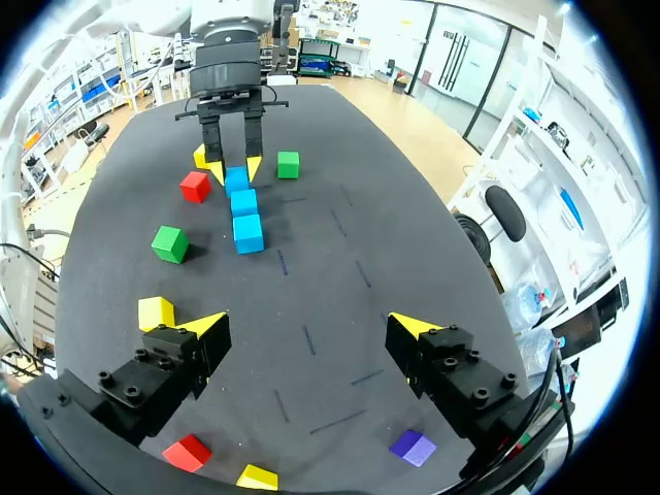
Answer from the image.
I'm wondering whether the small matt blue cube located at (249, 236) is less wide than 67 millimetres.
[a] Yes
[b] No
a
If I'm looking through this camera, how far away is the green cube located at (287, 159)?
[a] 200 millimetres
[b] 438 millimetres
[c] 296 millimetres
c
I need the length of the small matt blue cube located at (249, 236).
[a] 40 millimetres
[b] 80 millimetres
a
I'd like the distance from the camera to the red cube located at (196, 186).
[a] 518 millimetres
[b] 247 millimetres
b
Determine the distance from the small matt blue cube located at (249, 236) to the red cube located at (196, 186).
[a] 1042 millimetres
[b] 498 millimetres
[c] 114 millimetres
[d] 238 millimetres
c
